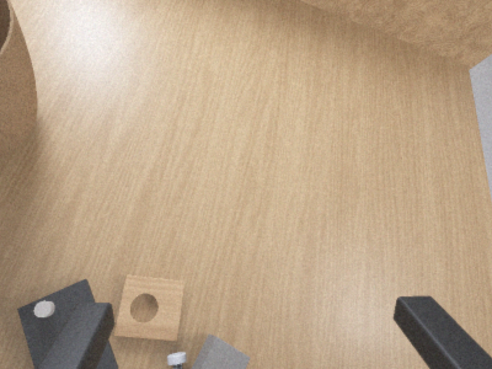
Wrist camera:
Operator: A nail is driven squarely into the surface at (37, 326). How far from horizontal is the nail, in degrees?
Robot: Around 90 degrees
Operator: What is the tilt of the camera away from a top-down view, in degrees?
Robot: Around 28 degrees
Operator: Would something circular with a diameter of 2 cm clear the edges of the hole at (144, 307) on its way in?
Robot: Yes
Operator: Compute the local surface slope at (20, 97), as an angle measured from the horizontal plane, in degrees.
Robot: Around 85 degrees
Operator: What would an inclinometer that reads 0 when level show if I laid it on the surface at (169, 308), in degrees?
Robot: Around 0 degrees
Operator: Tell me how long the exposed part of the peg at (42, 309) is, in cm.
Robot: Around 2 cm
